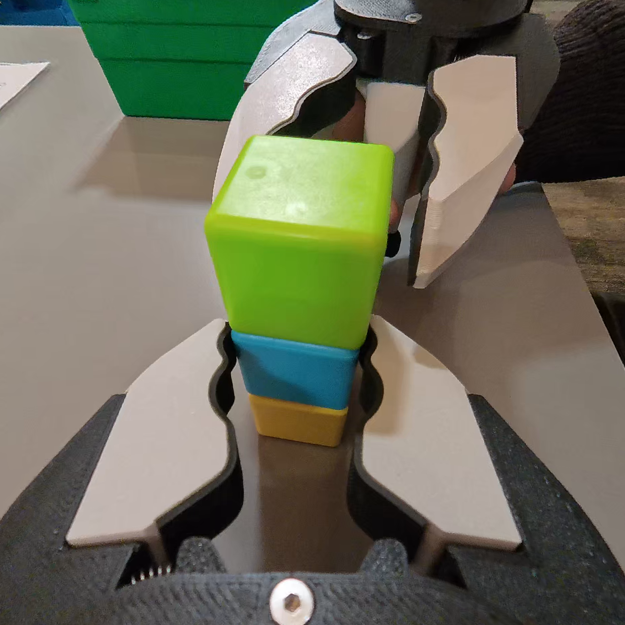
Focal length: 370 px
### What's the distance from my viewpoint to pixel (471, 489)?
6.7 cm

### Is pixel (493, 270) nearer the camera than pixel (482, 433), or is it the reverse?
pixel (482, 433)

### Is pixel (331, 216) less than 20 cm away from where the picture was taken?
yes

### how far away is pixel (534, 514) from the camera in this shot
6.3 cm

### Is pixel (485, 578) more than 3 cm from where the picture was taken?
yes

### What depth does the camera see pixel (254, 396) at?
14.4 cm

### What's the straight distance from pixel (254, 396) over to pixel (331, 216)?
8.6 cm

